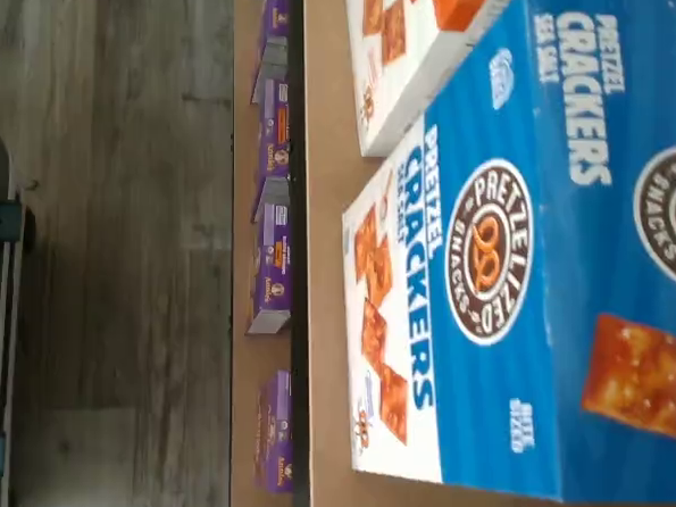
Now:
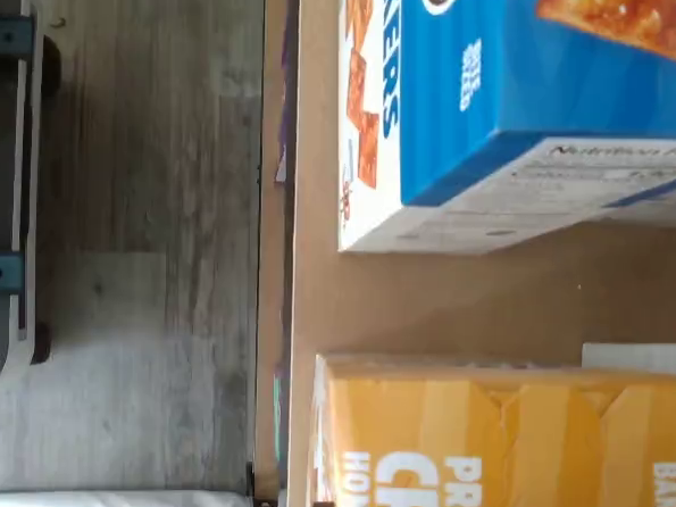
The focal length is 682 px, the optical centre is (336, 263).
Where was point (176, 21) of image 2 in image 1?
[148, 180]
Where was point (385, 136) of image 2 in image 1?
[417, 408]
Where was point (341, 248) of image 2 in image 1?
[357, 467]
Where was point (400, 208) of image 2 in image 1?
[440, 482]
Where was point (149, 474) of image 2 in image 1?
out of view
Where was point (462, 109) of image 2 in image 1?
[514, 450]
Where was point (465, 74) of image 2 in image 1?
[514, 421]
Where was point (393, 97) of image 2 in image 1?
[425, 379]
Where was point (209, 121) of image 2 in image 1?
[180, 273]
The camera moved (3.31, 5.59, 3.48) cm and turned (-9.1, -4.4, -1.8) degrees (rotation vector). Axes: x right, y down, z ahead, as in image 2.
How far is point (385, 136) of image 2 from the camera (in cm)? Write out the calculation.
In image 1: (417, 408)
Lens distortion: small
With the camera's turn undone = (417, 408) rotated by (9.1, 4.4, 1.8) degrees = (466, 302)
Parallax in y = 302 - 136 = 166 px
Pixels from centre = 302 - 263 = 39 px
Depth = (focal length · move down - pixels from centre · move ahead) / parallax = (682 · 5.59 - 39 · 3.48) / 166 = (3812.38 - 135.72) / 166 = 3676.66 / 166 = 22.1 cm
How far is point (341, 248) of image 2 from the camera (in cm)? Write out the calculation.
In image 1: (357, 467)
Lens distortion: small
With the camera's turn undone = (357, 467) rotated by (9.1, 4.4, 1.8) degrees = (404, 355)
Parallax in y = 355 - 248 = 107 px
Pixels from centre = 355 - 263 = 92 px
Depth = (focal length · move down - pixels from centre · move ahead) / parallax = (682 · 5.59 - 92 · 3.48) / 107 = (3812.38 - 320.16) / 107 = 3492.22 / 107 = 32.6 cm
